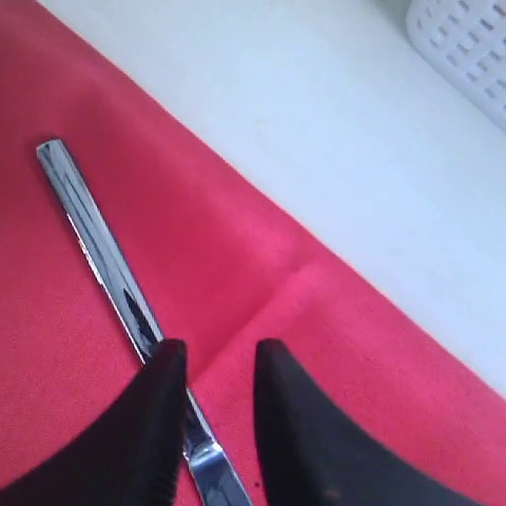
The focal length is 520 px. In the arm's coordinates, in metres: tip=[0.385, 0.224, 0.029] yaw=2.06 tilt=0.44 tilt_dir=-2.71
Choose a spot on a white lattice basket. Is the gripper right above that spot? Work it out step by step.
White lattice basket: at (492, 47)
Spot straight below the gripper: (216, 350)
Offset right in the image: about 0.083 m
Offset up in the image: about 0.095 m
Image right, in the arm's axes = (cos(yaw), sin(yaw)) = (cos(2.06), sin(2.06)) = (-0.470, 0.883)
Image up, in the arm's axes = (-sin(yaw), cos(yaw)) = (-0.883, -0.470)
Move = offset right * image right + offset up * image up = 0.083 * (-0.470, 0.883) + 0.095 * (-0.883, -0.470) = (-0.123, 0.029) m
New position = tip + move = (0.385, 0.224) + (-0.123, 0.029) = (0.262, 0.253) m
Distance to move = sqrt((-0.123)^2 + 0.029^2) = 0.126 m
Lined up (within 0.02 m)? 0.126 >= 0.02, so no
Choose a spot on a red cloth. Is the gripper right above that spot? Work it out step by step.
Red cloth: at (7, 352)
Spot straight below the gripper: (216, 350)
Offset right in the image: about -0.063 m
Offset up in the image: about -0.002 m
Image right, in the arm's axes = (cos(yaw), sin(yaw)) = (cos(2.06), sin(2.06)) = (-0.470, 0.883)
Image up, in the arm's axes = (-sin(yaw), cos(yaw)) = (-0.883, -0.470)
Move = offset right * image right + offset up * image up = -0.063 * (-0.470, 0.883) + (-0.002) * (-0.883, -0.470) = (0.031, -0.055) m
New position = tip + move = (0.385, 0.224) + (0.031, -0.055) = (0.416, 0.169) m
Distance to move = sqrt(0.031^2 + (-0.055)^2) = 0.063 m
Lined up (within 0.02 m)? 0.063 >= 0.02, so no
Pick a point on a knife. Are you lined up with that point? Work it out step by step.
Knife: at (218, 485)
Spot straight below the gripper: (216, 350)
Offset right in the image: about 0.002 m
Offset up in the image: about -0.039 m
Image right, in the arm's axes = (cos(yaw), sin(yaw)) = (cos(2.06), sin(2.06)) = (-0.470, 0.883)
Image up, in the arm's axes = (-sin(yaw), cos(yaw)) = (-0.883, -0.470)
Move = offset right * image right + offset up * image up = 0.002 * (-0.470, 0.883) + (-0.039) * (-0.883, -0.470) = (0.033, 0.020) m
New position = tip + move = (0.385, 0.224) + (0.033, 0.020) = (0.418, 0.244) m
Distance to move = sqrt(0.033^2 + 0.020^2) = 0.039 m
Lined up (within 0.02 m)? 0.039 >= 0.02, so no
